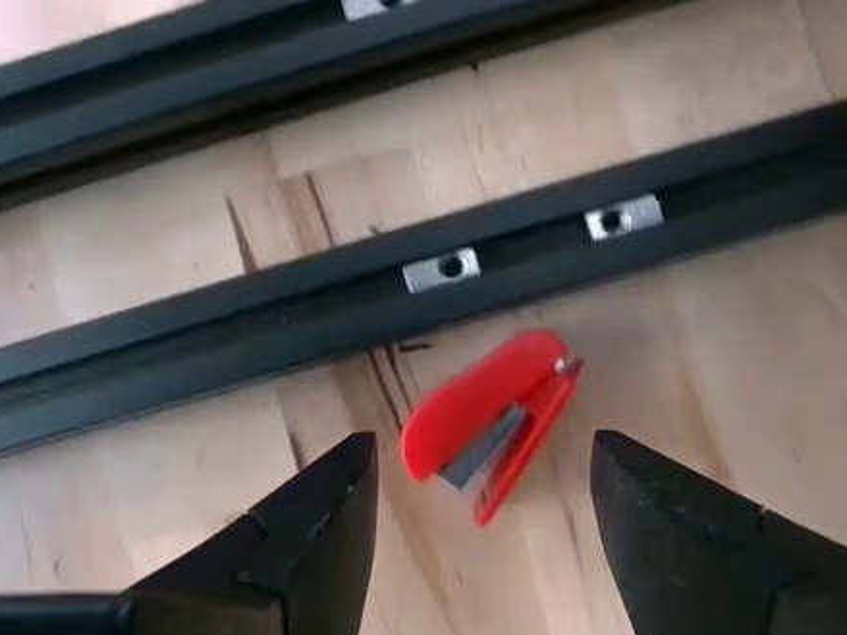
From where the picture was taken, the small red staple remover at x=475, y=431 is about 123 millimetres away.
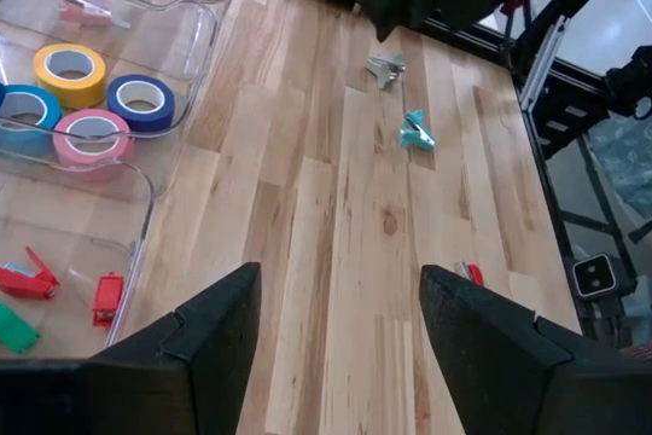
From where the picture was taken, the pink roll at x=92, y=121 is about 352 millimetres away.
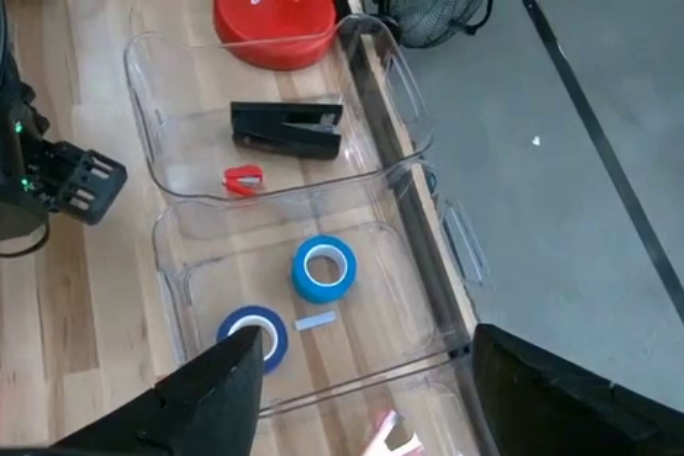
From where the picture was taken, the black stapler at x=280, y=128 is about 494 millimetres away.
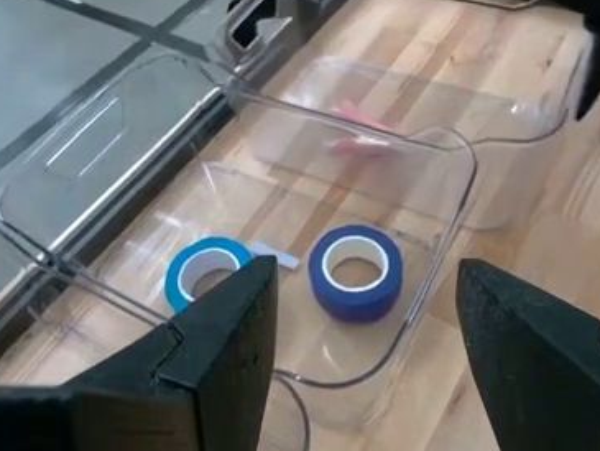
From where the picture was taken, the blue tape roll at x=357, y=303 is about 339 millimetres away.
